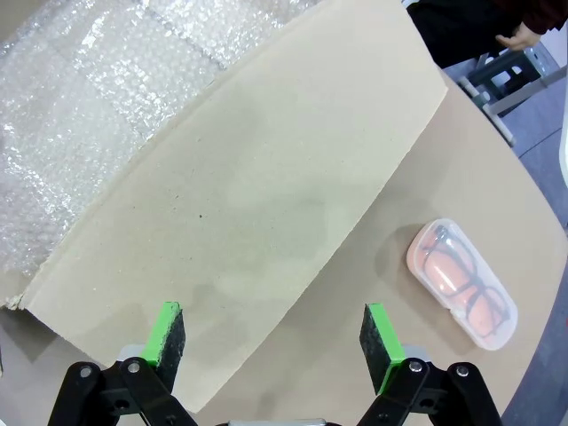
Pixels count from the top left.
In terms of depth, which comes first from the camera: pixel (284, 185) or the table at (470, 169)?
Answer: pixel (284, 185)
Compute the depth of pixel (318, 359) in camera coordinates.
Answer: approximately 25.0 cm
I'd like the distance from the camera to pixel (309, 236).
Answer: approximately 19.9 cm
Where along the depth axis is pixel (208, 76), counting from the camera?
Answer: approximately 24.4 cm
